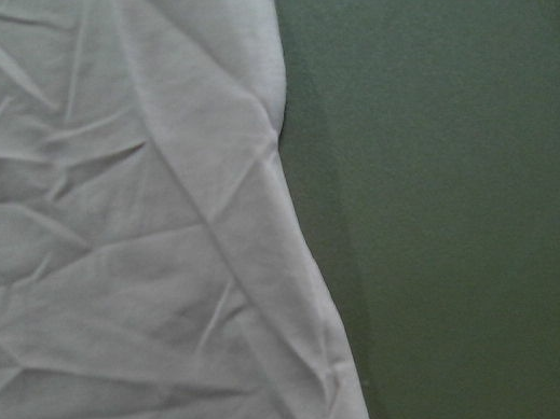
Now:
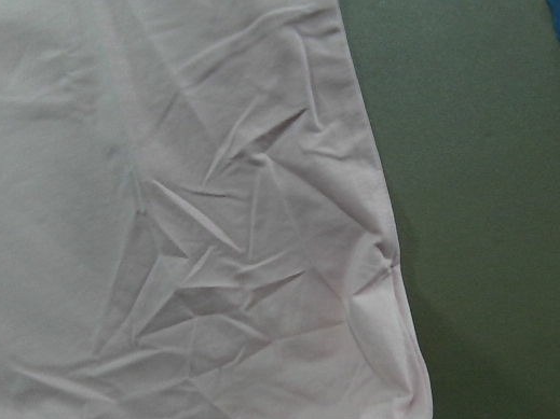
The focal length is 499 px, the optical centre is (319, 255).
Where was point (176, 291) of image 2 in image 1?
out of view
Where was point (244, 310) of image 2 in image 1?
[53, 199]
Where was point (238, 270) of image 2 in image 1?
[49, 137]
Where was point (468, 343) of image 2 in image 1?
[383, 261]
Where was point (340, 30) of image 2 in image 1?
out of view
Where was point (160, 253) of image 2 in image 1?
out of view
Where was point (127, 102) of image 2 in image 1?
out of view
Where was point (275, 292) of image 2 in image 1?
[104, 173]
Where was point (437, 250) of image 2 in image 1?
[348, 126]
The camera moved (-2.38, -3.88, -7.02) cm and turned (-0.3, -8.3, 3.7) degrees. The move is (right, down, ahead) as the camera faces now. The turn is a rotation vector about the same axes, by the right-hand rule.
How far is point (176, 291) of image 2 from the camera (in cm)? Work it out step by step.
Match in image 1: out of view, so can't triangulate
Estimated depth ≈ 23.5 cm
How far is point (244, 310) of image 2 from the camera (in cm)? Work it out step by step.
Match in image 1: (53, 199)
Lens distortion: small
Without the rotation = (53, 199) rotated by (0.3, 8.3, -3.7) degrees = (137, 214)
Parallax in x = 137 - 244 = -107 px
Pixels from centre = 137 - 319 = -182 px
Depth = (focal length · move right - pixels from centre · move ahead) / parallax = (499 · (-2.38) - (-182) · (-7.02)) / (-107) = (-1187.62 - 1277.64) / (-107) = -2465.26 / (-107) = 23.0 cm
